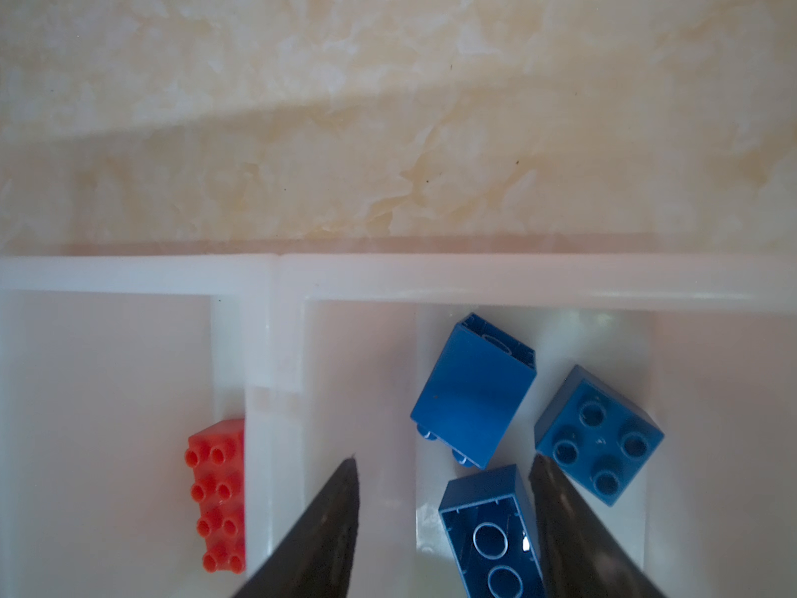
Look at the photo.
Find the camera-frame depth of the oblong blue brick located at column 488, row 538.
~13.2 cm
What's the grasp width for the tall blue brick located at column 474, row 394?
~3.2 cm
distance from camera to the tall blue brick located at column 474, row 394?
~11.8 cm
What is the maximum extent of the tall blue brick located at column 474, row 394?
~4.9 cm
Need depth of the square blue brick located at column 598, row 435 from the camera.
~12.1 cm
